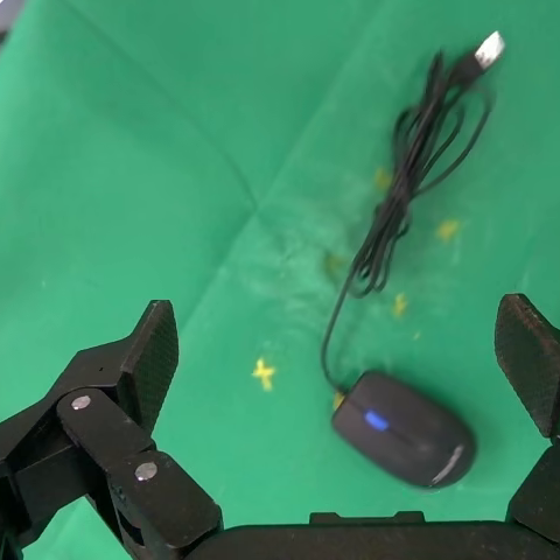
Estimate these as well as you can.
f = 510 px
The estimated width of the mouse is 0.058m.
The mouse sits 0.342m from the camera.
